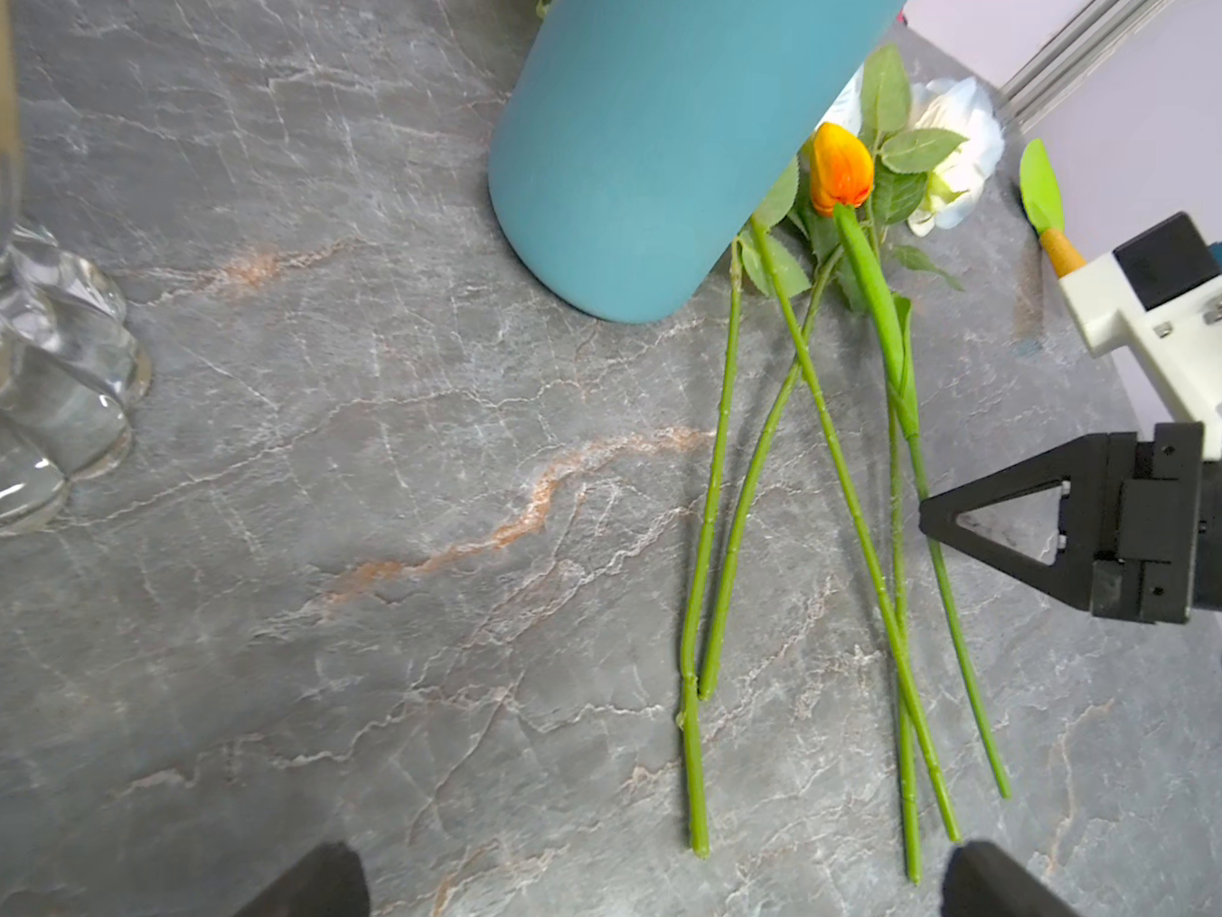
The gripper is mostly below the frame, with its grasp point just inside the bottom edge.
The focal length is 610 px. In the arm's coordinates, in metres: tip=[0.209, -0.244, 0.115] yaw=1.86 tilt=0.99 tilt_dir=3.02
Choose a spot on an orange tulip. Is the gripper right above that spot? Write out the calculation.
Orange tulip: at (841, 168)
Where the gripper would land: (460, 842)
Error right in the picture ~ 0.145 m
Error up in the picture ~ 0.291 m
Picture right, in the arm's axes = (cos(yaw), sin(yaw)) = (cos(1.86), sin(1.86)) = (-0.285, 0.958)
Picture up, in the arm's axes = (-sin(yaw), cos(yaw)) = (-0.958, -0.285)
Move = error right * picture right + error up * picture up = 0.145 * (-0.285, 0.958) + 0.291 * (-0.958, -0.285) = (-0.320, 0.056) m
New position = tip + move = (0.209, -0.244) + (-0.320, 0.056) = (-0.111, -0.188) m
Distance to move = sqrt((-0.320)**2 + 0.056**2) = 0.325 m
Lined up (within 0.02 m)? 0.325 >= 0.02, so no
